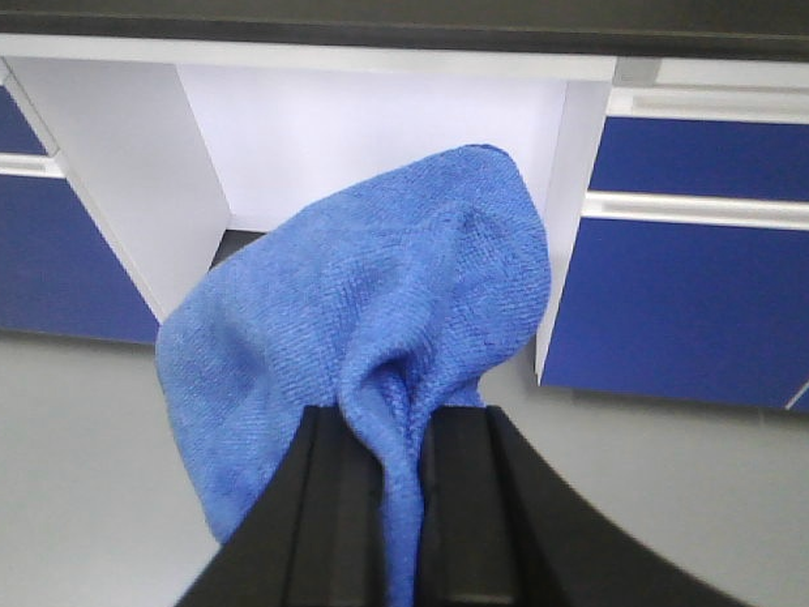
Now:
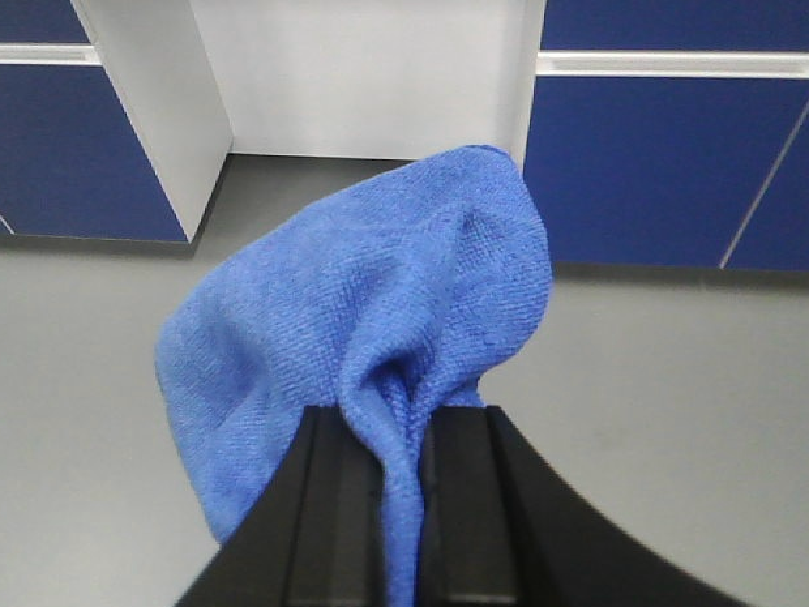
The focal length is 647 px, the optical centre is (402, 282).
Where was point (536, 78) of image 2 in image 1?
[583, 218]
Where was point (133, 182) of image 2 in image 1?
[108, 287]
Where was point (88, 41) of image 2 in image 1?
[46, 153]
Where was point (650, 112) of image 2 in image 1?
[719, 260]
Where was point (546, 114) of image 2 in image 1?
[590, 254]
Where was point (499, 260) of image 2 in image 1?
moved
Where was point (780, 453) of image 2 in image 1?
out of view
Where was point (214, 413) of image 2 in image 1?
moved
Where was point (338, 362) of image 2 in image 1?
moved
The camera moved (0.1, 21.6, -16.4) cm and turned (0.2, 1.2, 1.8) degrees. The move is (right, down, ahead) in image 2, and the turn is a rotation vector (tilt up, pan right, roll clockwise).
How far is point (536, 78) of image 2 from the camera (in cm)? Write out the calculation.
In image 1: (583, 218)
Lens distortion: small
With the camera's turn undone = (583, 218) rotated by (-0.2, -1.2, -1.8) degrees = (566, 215)
Disparity in y = 215 - 78 = 137 px
Pixels from centre = 215 - 282 = -67 px
Depth = (focal length · move down - pixels from centre · move ahead) / disparity = (647 · 21.6 - (-67) · (-16.4)) / 137 = (13975.2 - 1098.8) / 137 = 12876.4 / 137 = 94.0 cm
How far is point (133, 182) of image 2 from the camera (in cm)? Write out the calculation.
In image 1: (108, 287)
Lens distortion: small
With the camera's turn undone = (108, 287) rotated by (-0.2, -1.2, -1.8) degrees = (92, 299)
Disparity in y = 299 - 182 = 117 px
Pixels from centre = 299 - 282 = 17 px
Depth = (focal length · move down - pixels from centre · move ahead) / disparity = (647 · 21.6 - 17 · (-16.4)) / 117 = (13975.2 - (-278.8)) / 117 = 14254 / 117 = 121.8 cm
